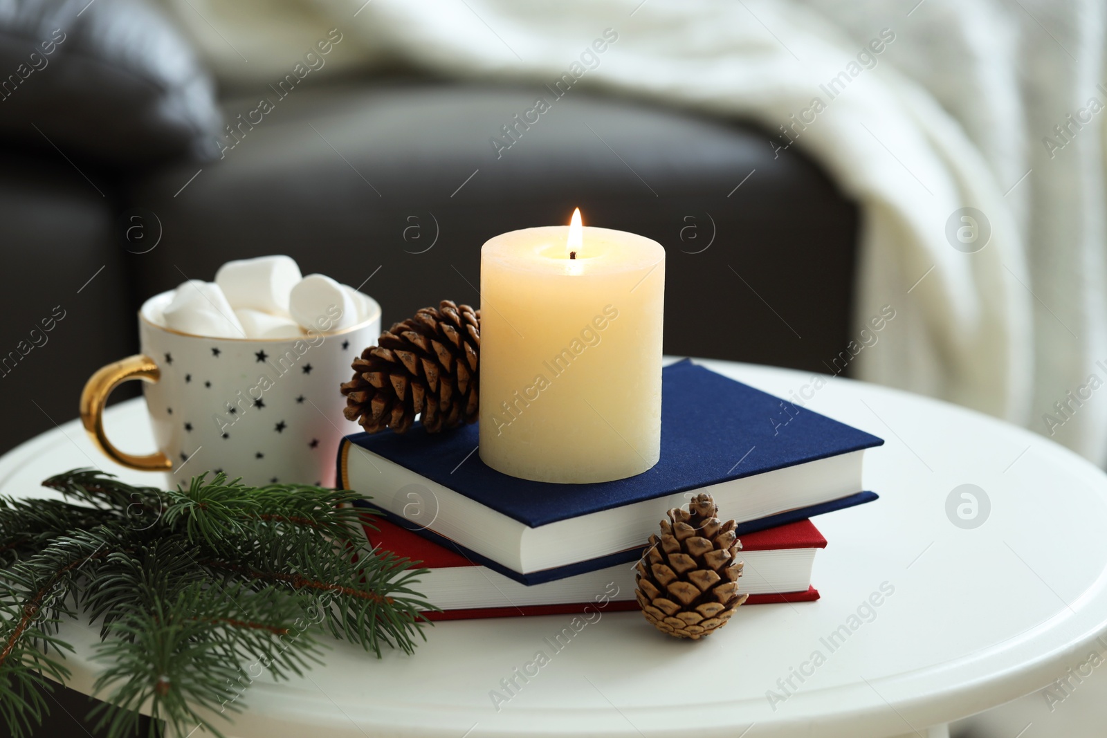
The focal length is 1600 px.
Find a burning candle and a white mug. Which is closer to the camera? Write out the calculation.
Burning candle: at (570, 353), depth: about 63.0 cm
White mug: at (238, 400), depth: about 72.0 cm
Compare the depths: 63.0 < 72.0
Answer: burning candle
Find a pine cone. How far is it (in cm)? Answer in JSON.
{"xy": [691, 572], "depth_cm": 60.8}
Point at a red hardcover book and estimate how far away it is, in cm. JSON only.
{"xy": [598, 586], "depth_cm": 64.7}
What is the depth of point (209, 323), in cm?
72.7
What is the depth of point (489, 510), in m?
0.627
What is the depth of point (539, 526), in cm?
60.9
